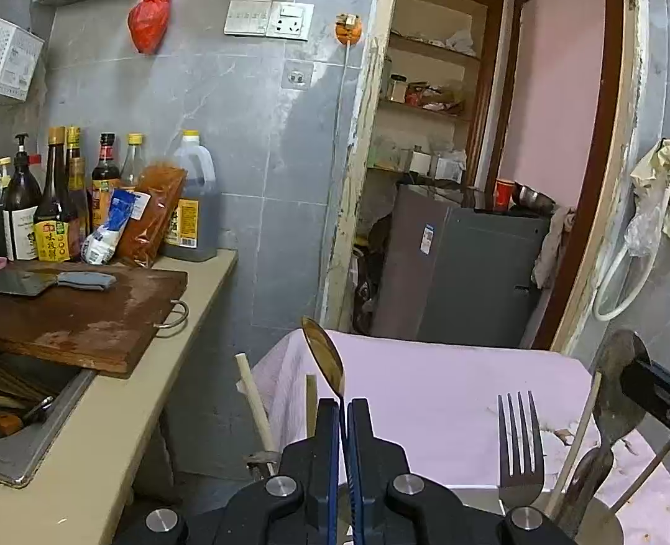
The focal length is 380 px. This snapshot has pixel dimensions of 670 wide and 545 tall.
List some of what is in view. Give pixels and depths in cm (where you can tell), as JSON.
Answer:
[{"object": "gold spoon", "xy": [322, 348], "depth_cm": 12.8}, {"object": "pale cup", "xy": [605, 539]}, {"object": "cutting board", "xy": [61, 314], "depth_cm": 40.4}, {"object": "fork", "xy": [521, 439]}, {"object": "steel spoon", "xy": [615, 408], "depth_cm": 14.7}]

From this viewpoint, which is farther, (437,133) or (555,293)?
(437,133)

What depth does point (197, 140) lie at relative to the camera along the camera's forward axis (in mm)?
676

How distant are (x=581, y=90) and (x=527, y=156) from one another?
45.7 cm

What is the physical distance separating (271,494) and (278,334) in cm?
83.2

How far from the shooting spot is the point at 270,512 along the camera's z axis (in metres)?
0.066

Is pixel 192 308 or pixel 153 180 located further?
pixel 153 180

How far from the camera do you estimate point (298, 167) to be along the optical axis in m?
0.768

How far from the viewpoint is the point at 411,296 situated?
1422 mm

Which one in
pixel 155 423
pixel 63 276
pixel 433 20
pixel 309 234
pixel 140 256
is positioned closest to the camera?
pixel 155 423

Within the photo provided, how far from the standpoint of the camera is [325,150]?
762 mm

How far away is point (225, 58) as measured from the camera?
669 mm

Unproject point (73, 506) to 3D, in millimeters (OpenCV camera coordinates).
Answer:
(-204, 173, 201)

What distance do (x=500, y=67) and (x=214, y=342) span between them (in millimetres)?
1969

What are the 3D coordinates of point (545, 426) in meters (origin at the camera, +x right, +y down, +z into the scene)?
(0.266, 0.188, 0.401)

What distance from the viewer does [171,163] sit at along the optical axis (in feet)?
2.220

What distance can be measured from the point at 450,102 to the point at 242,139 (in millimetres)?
1640

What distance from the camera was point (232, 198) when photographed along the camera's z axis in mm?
773
